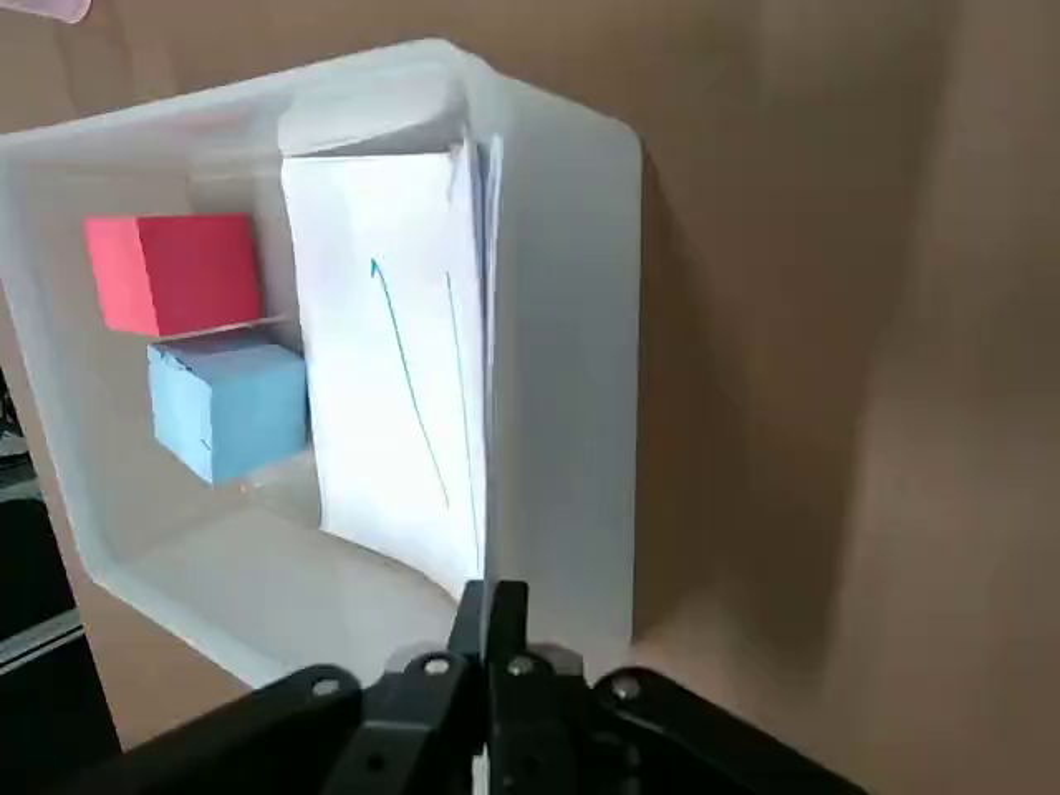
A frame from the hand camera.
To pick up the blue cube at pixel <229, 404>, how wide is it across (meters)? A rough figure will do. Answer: 0.08 m
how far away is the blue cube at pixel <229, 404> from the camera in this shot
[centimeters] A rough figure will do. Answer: 33 cm
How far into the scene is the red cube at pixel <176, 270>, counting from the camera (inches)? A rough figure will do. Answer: 13 in
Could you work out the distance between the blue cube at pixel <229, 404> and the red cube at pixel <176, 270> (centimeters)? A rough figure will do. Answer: 7 cm
